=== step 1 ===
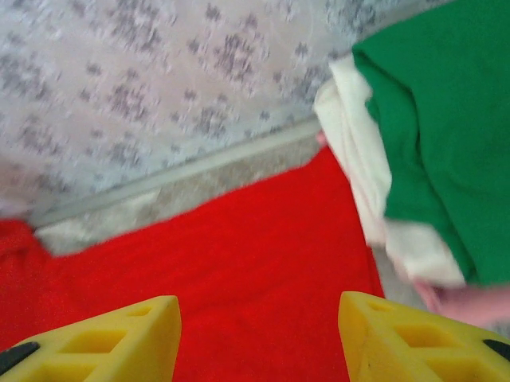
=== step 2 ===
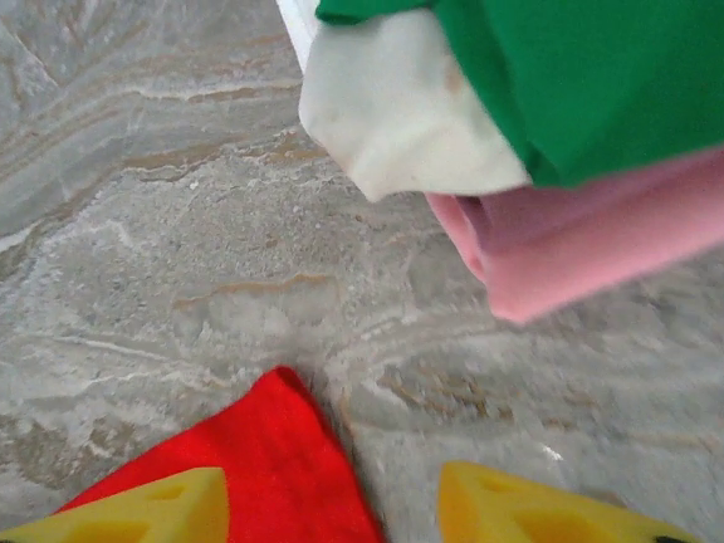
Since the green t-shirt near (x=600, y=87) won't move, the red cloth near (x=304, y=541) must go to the right in the image to meet it.
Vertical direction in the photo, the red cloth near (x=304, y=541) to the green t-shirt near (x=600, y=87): up.
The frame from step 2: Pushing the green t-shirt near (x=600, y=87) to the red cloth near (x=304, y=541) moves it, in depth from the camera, farther
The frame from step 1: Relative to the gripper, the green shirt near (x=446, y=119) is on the right.
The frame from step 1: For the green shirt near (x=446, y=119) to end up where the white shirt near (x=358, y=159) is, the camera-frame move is 1.4 inches to the left, 0.7 inches down and 2.6 inches forward.
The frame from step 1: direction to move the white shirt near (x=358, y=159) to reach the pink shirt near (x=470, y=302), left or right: right
